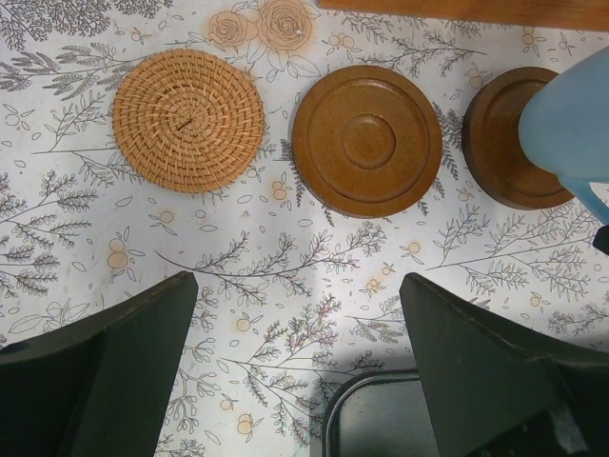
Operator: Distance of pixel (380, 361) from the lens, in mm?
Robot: 265
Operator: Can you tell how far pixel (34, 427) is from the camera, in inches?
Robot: 2.5
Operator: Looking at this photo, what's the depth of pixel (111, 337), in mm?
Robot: 85
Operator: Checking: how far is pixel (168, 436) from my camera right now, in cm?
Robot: 24.2
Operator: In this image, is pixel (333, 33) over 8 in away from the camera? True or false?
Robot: True.
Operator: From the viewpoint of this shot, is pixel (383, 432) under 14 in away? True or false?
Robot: True.
